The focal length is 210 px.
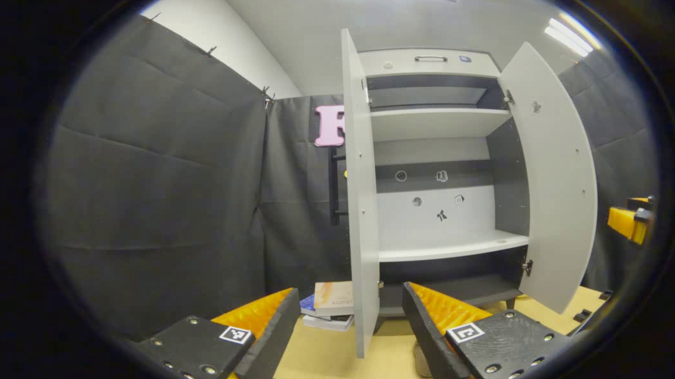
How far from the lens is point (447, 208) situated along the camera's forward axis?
700 millimetres

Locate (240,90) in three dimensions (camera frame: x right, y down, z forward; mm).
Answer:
(-660, -748, 1115)

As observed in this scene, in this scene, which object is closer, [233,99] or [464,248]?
[464,248]

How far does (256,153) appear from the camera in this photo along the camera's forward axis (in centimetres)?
125.8

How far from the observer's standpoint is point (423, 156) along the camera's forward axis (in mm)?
761

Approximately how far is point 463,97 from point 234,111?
1231 millimetres

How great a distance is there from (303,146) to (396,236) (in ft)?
2.845

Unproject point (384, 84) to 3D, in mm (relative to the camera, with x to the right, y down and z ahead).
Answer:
(171, -441, 655)

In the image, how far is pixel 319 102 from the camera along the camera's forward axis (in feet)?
4.376

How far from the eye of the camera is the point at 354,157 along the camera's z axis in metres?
0.312

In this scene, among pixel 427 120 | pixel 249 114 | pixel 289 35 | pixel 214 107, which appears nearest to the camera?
pixel 427 120

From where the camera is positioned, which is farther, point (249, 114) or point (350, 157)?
point (249, 114)

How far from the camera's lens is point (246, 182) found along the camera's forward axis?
113.7cm

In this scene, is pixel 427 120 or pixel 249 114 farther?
pixel 249 114

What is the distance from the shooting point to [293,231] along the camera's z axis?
1.195m

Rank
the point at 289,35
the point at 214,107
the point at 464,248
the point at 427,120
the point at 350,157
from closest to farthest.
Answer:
the point at 350,157
the point at 464,248
the point at 427,120
the point at 214,107
the point at 289,35

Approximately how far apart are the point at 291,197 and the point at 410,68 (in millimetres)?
1010

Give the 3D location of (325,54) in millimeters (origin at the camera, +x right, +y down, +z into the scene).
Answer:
(-170, -2042, 2181)

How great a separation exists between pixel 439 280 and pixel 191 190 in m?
1.132

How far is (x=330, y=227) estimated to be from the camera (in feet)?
3.865

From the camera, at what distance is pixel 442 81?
22.27 inches

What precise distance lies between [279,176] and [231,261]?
651 millimetres

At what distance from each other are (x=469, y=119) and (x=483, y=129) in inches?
4.92
